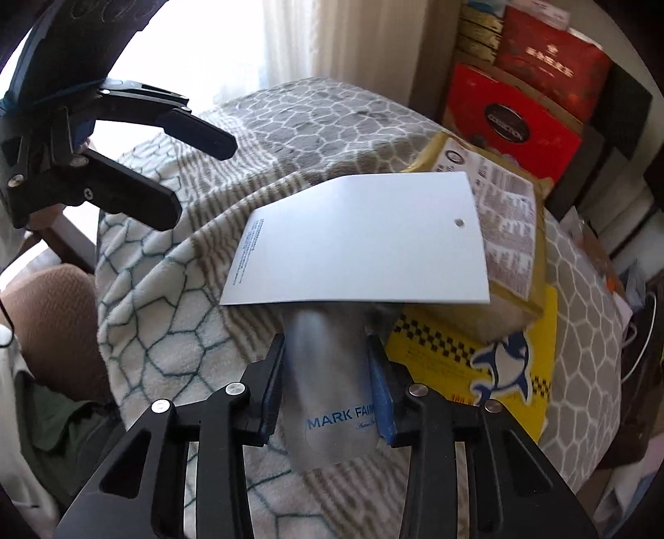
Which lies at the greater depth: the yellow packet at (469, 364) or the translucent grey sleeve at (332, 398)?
yellow packet
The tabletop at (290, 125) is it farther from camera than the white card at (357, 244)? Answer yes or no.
yes
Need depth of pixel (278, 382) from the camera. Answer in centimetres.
9.1
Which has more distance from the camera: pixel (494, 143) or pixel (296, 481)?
pixel (494, 143)
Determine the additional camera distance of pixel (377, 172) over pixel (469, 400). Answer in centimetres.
8.2
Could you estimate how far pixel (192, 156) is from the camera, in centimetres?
21.9
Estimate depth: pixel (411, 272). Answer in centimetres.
9.1
